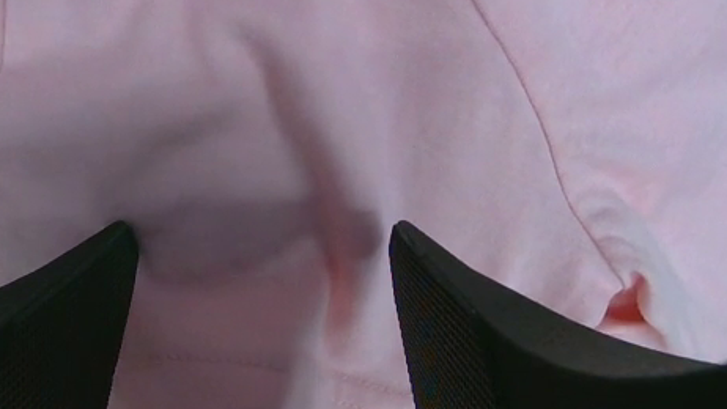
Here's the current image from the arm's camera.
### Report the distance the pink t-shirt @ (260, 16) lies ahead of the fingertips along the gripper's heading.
0.035 meters in the pointing direction.

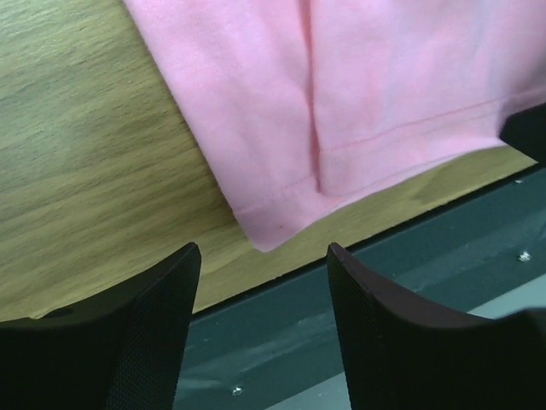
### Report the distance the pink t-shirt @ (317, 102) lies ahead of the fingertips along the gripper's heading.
0.044 meters in the pointing direction.

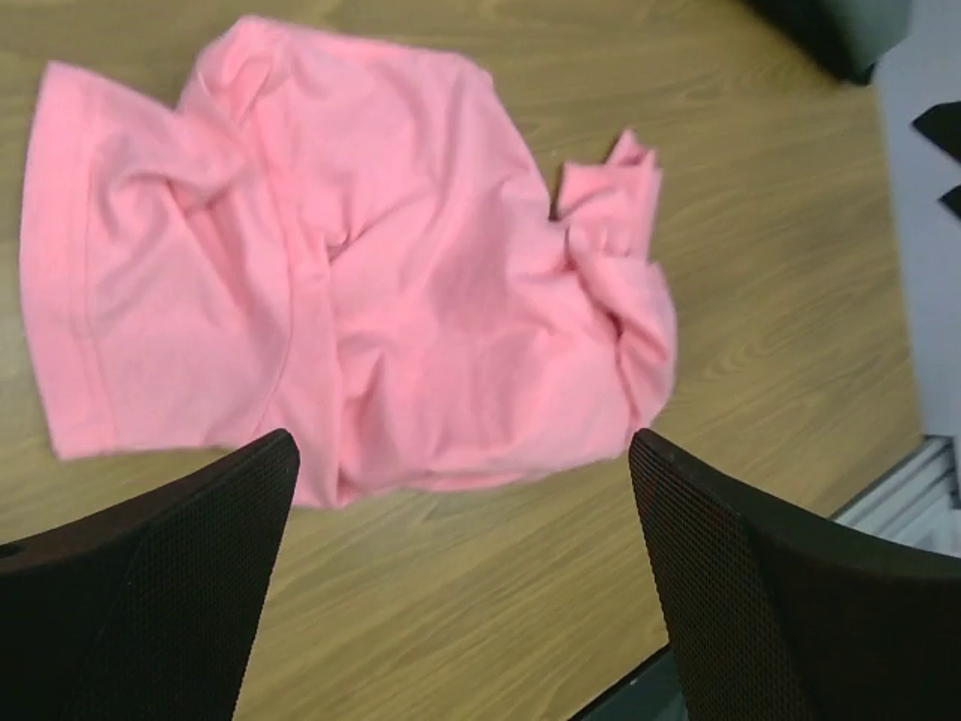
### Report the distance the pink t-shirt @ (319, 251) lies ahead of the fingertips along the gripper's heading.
0.162 meters in the pointing direction.

